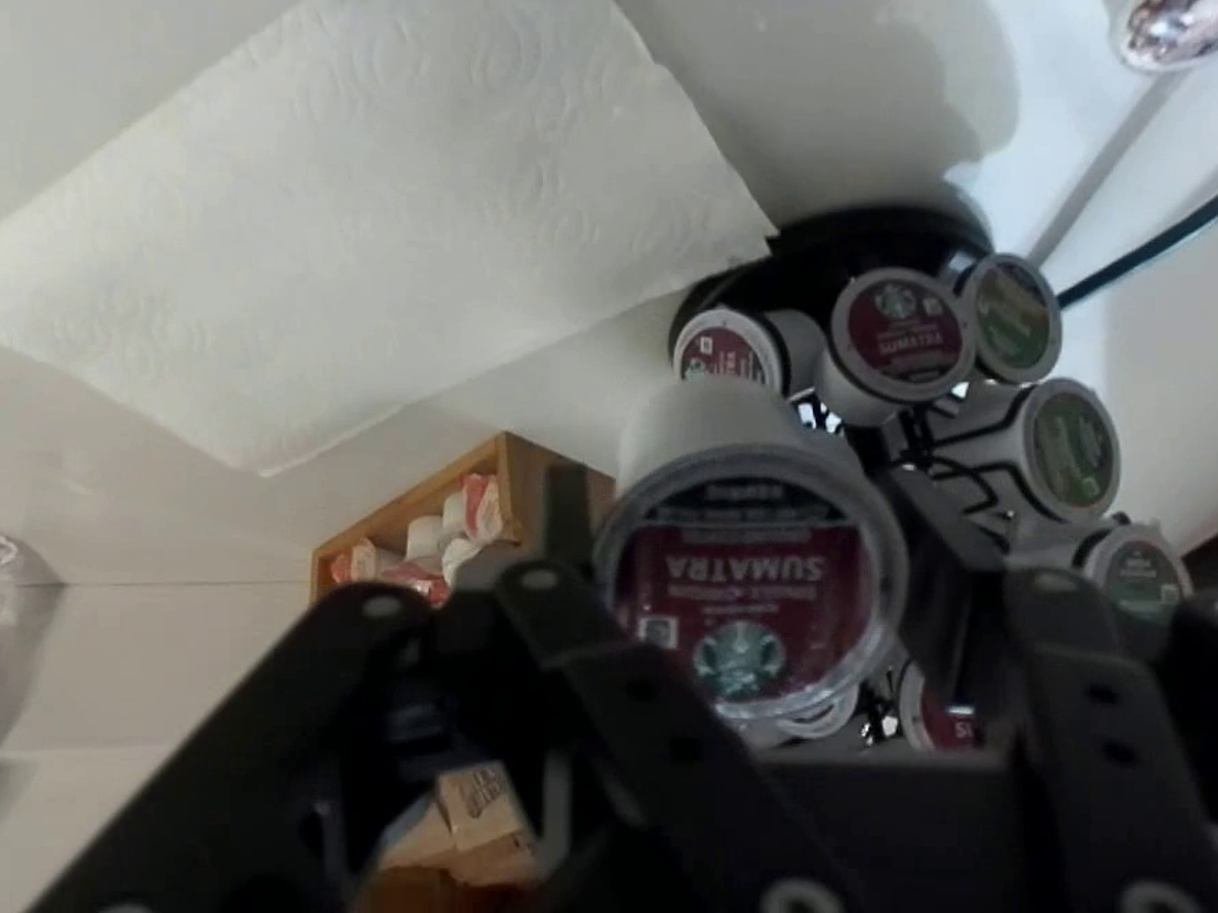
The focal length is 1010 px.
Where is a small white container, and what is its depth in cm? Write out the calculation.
Location: (897, 360)
Opposite edges: (878, 424), (921, 275)
Apparent size = √((921 − 878)² + (424 − 275)²) = 155 px
Physical size ≈ 5.4 cm
Depth = focal length × physical size / apparent size = 1010 × 5.4 / 155 = 35.2 cm
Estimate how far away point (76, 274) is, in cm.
38.5
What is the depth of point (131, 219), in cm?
36.4
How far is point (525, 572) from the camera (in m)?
0.126
